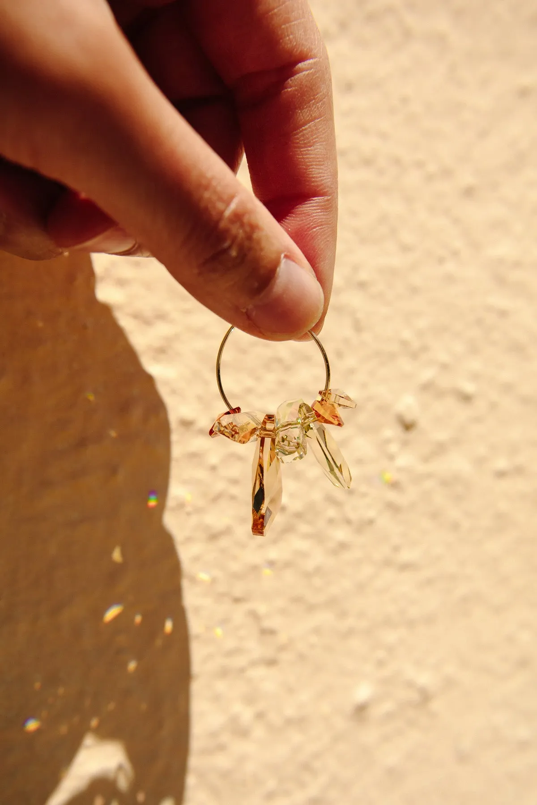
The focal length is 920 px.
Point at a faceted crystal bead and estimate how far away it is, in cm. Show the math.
Location: (265, 480)
Endpoints: (262, 535), (270, 414)
Apparent span = sqrt((270 - 262)**2 + (535 - 414)**2) = 121 px
Real span ~ 2.1 cm
Distance = focal length * real span / apparent span = 920 * 2.1 / 121 = 16.0 cm
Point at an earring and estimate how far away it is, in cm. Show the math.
Location: (284, 439)
Endpoints: (252, 533), (321, 345)
Apparent span = sqrt((321 - 252)**2 + (533 - 345)**2) = 200 px
Real span ~ 3.5 cm
Distance = focal length * real span / apparent span = 920 * 3.5 / 200 = 16.1 cm
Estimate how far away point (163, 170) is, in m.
0.123
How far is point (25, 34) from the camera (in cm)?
11.6
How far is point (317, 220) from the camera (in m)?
0.172
